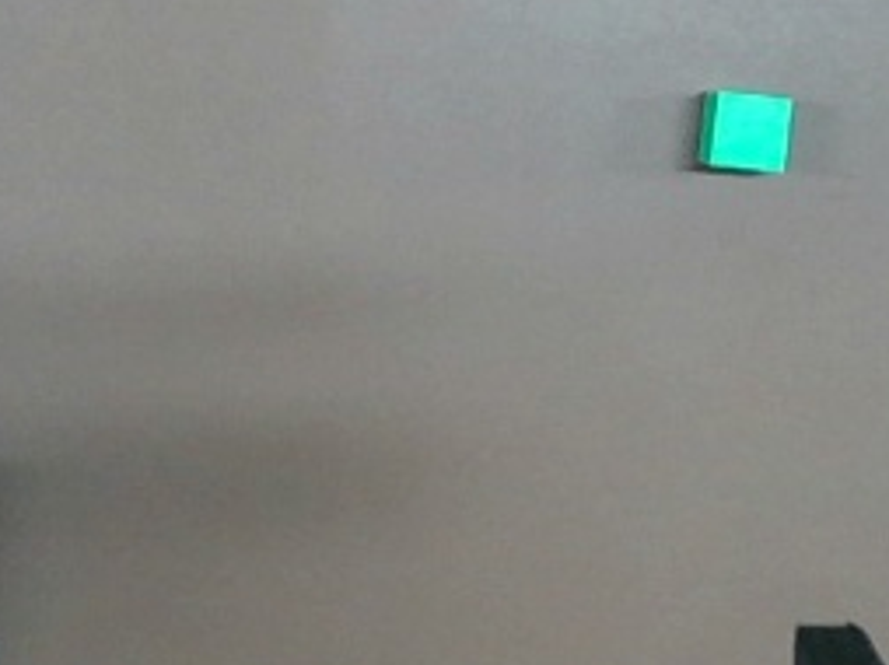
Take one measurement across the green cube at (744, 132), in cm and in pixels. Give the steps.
Physical size ≈ 4.2 cm
Edges: (700, 128), (790, 137)
Apparent size = √((790 − 700)² + (137 − 128)²) = 90 px
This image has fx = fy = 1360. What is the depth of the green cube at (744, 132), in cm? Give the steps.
Distance = focal length × physical size / apparent size = 1360 × 4.2 / 90 = 63.5 cm
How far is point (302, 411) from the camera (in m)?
0.667
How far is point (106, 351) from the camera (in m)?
0.666
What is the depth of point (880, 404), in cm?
66.6
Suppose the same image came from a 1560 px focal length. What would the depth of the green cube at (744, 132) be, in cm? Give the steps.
Distance = focal length × physical size / apparent size = 1560 × 4.2 / 90 = 72.8 cm
